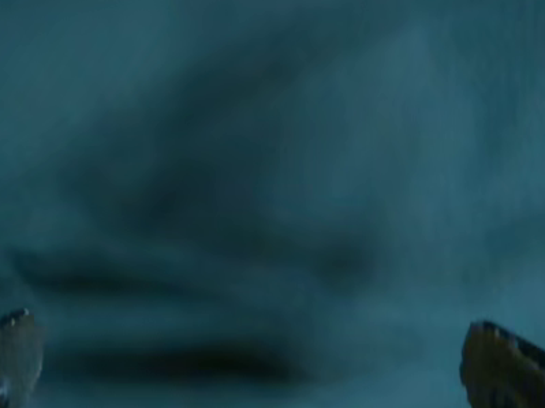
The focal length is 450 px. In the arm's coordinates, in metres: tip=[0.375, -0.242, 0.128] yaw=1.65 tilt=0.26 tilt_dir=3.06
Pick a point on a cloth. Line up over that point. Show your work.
Cloth: pixel (272, 150)
Spot straight below the gripper: (241, 194)
Gap right in the image ≈ 0.015 m
Gap up in the image ≈ 0.023 m
Image right, in the arm's axes = (cos(yaw), sin(yaw)) = (cos(1.65), sin(1.65)) = (-0.079, 0.997)
Image up, in the arm's axes = (-sin(yaw), cos(yaw)) = (-0.997, -0.079)
Move = gap right · image right + gap up · image up = 0.015 · (-0.079, 0.997) + 0.023 · (-0.997, -0.079) = (-0.024, 0.013) m
Goal = tip + move = (0.375, -0.242) + (-0.024, 0.013) = (0.351, -0.229) m
Length of the move = √((-0.024)² + 0.013²) = 0.027 m
Lined up to begin with (within 0.02 m)? 0.027 ≥ 0.02, so no
